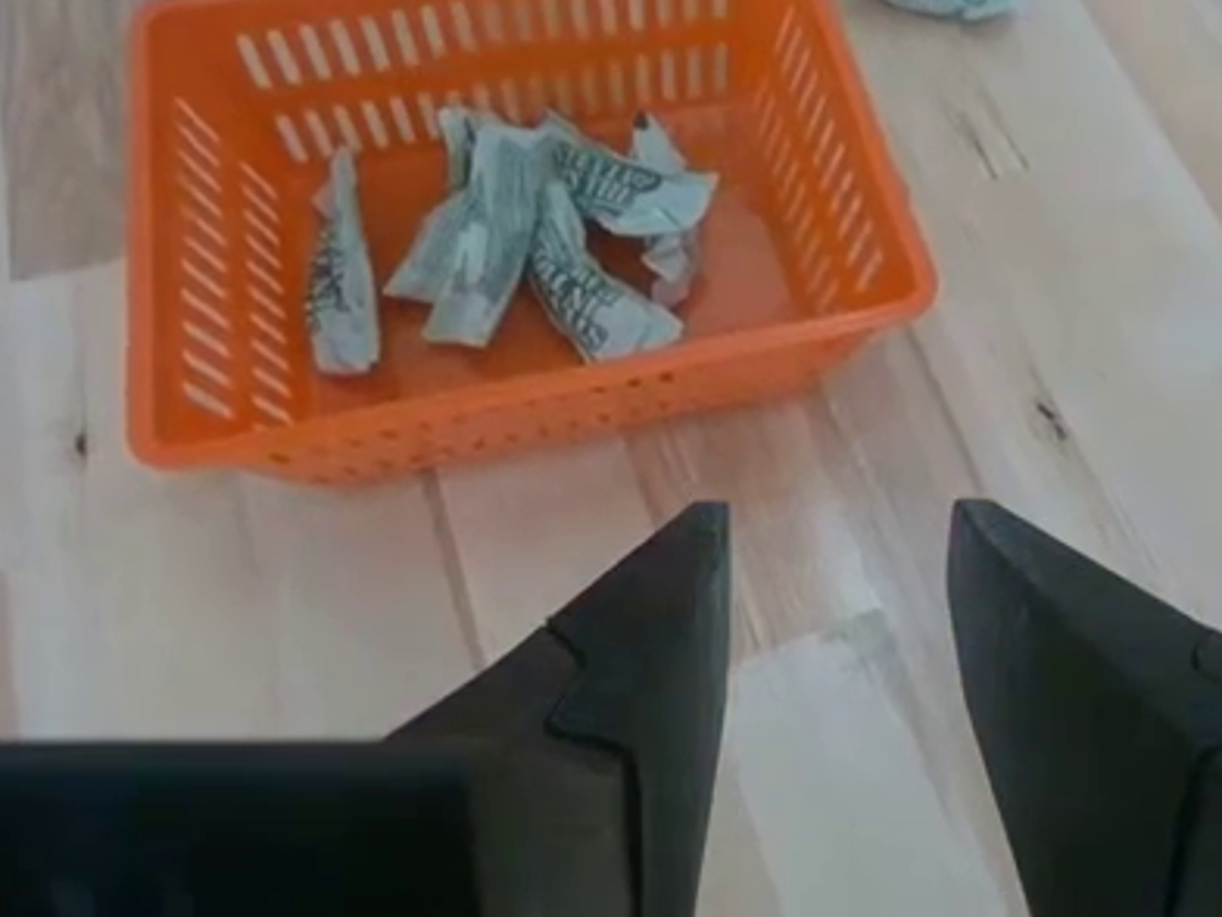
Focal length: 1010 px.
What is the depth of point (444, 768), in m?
0.035
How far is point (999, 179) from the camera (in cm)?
28.2
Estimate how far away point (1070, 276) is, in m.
0.270
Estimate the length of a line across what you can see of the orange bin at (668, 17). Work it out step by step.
Physical size ~ 15.1 cm
Edge pixels: (131, 257), (883, 145)
Size in pixels = sqrt((883 - 131)**2 + (257 - 145)**2) = 760 px
